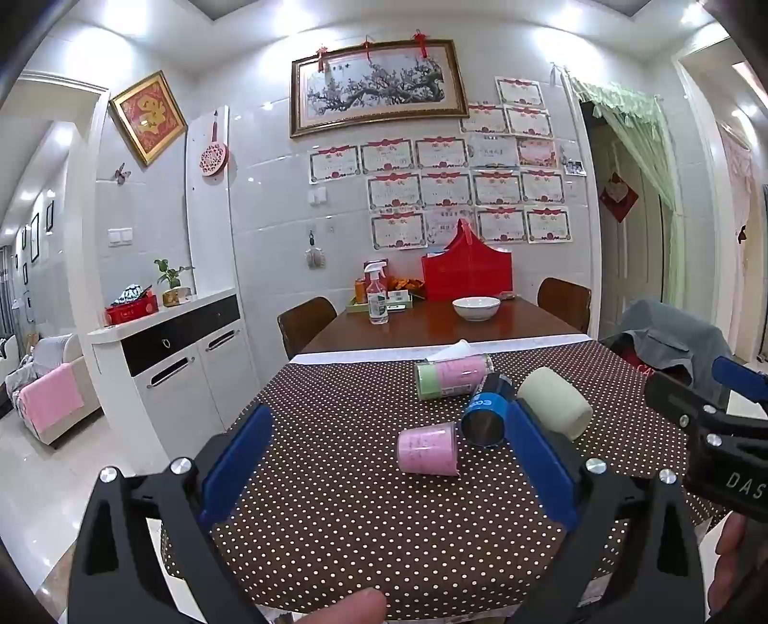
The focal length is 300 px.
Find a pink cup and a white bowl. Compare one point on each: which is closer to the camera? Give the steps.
Pink cup: at (425, 449), depth ≈ 31.9 cm
White bowl: at (473, 308), depth ≈ 94.0 cm
Comparison: 31.9 < 94.0
Closer: pink cup
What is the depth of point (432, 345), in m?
0.789
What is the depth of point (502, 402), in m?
0.371
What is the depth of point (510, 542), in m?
0.213
